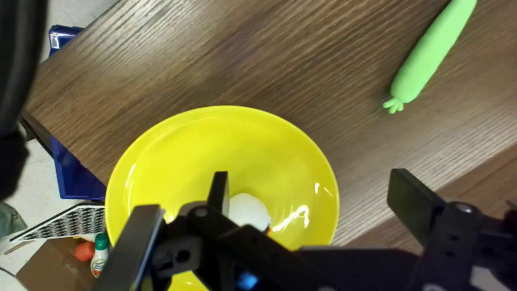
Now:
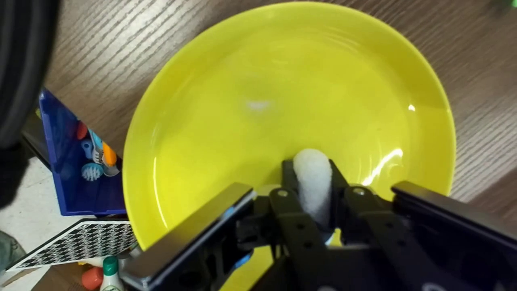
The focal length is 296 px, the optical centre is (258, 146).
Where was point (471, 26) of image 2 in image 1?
[364, 119]
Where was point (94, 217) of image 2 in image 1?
[89, 202]
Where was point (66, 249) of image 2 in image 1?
[63, 227]
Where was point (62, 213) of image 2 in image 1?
[61, 196]
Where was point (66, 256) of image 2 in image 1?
[63, 231]
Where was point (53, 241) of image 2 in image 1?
[52, 219]
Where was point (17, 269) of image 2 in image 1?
[19, 241]
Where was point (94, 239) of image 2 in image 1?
[88, 219]
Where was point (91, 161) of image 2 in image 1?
hidden
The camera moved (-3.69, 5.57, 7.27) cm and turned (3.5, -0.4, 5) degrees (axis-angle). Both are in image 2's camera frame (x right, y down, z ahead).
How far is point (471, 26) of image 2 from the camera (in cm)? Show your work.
In image 1: (364, 119)
Lens distortion: small
With the camera's turn undone = (364, 119) rotated by (-3.5, 0.4, -5) degrees = (364, 128)
Parallax in x = 364 - 471 = -107 px
Pixels from centre = 364 - 258 = 106 px
Depth = (focal length * move right - pixels from centre * move ahead) / parallax = (296 * (-3.69) - 106 * 7.27) / (-107) = (-1092.24 - 770.62) / (-107) = -1862.86 / (-107) = 17.4 cm
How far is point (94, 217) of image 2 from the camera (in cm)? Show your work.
In image 1: (89, 202)
Lens distortion: small
With the camera's turn undone = (89, 202) rotated by (-3.5, 0.4, -5) degrees = (96, 235)
Parallax in y = 235 - 217 = 18 px
Pixels from centre = 235 - 146 = 89 px
Depth = (focal length * move down - pixels from centre * move ahead) / parallax = (296 * 5.57 - 89 * 7.27) / 18 = (1648.72 - 647.03) / 18 = 1001.69 / 18 = 55.6 cm
